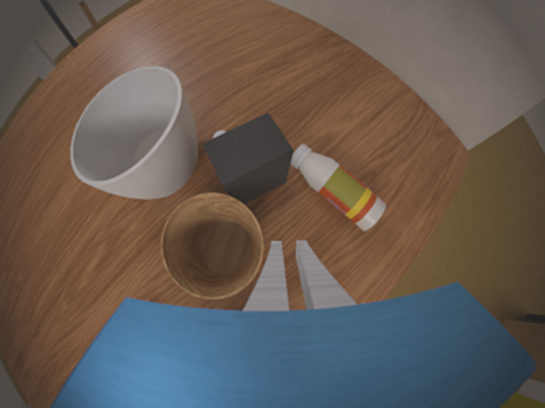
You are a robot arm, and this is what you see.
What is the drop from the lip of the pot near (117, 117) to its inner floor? 11.1 cm
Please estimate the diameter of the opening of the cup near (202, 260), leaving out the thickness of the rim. 8.9 cm
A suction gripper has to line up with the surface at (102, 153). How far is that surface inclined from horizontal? 82 degrees
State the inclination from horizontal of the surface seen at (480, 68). 90 degrees
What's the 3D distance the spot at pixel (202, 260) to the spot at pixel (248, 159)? 13.8 cm
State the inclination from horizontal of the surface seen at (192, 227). 81 degrees
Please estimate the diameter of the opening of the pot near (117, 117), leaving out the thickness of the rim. 14.0 cm
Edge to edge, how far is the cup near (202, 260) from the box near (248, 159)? 0.5 cm
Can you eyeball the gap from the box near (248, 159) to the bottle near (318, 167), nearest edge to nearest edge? 1.2 cm
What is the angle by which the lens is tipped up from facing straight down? 13 degrees
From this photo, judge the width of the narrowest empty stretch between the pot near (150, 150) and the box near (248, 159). 2.6 cm
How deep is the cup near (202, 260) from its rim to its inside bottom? 7.8 cm
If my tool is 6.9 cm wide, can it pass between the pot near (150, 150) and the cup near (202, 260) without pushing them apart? no
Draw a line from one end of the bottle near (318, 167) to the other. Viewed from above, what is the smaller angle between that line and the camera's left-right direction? 40 degrees
